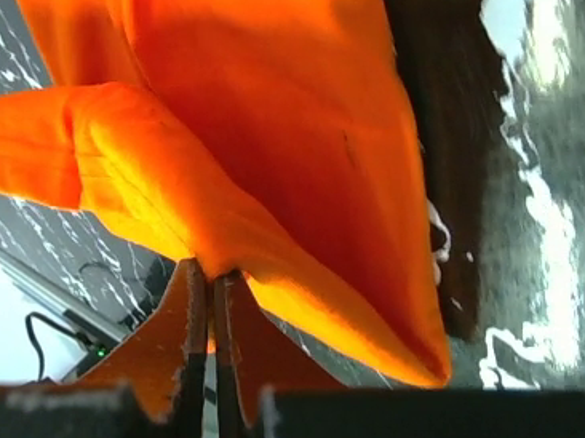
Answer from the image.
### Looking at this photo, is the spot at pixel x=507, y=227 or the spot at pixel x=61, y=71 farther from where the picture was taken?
The spot at pixel x=61, y=71

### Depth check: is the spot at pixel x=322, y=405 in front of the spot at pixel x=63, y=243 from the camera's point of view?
Yes

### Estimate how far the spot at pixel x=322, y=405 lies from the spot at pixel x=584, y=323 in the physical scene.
18.7 centimeters

